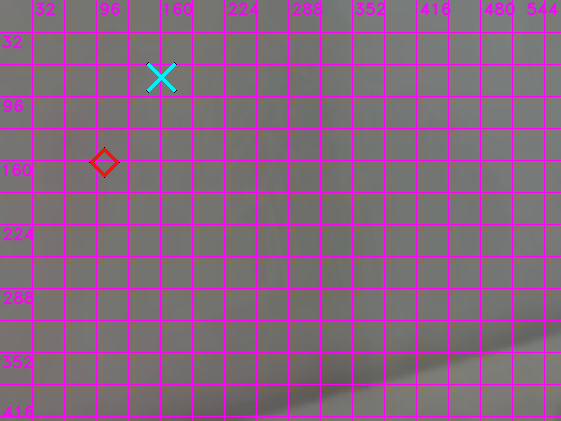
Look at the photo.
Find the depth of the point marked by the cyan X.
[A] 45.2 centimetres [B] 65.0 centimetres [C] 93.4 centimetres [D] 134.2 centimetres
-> [A]
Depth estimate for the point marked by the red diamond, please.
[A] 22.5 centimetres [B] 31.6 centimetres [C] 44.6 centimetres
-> [C]
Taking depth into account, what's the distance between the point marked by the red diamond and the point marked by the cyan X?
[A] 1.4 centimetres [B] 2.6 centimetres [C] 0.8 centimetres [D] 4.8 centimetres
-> [D]
